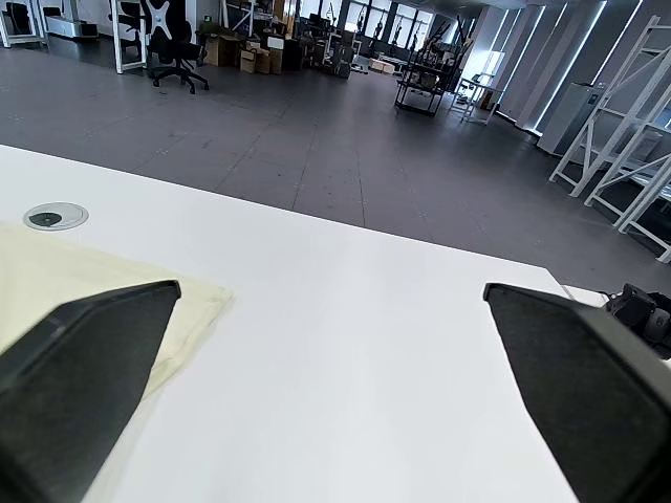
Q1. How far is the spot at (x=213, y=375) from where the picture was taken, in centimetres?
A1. ~25.9 centimetres

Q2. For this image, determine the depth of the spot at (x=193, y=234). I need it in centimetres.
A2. ~39.9 centimetres

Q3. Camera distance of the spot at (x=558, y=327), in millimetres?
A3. ~68 millimetres

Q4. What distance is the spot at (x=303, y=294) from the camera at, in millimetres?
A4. ~362 millimetres

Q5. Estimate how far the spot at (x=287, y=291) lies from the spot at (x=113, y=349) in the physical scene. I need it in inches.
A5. ~11.5 inches

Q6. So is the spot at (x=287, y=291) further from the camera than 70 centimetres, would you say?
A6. No

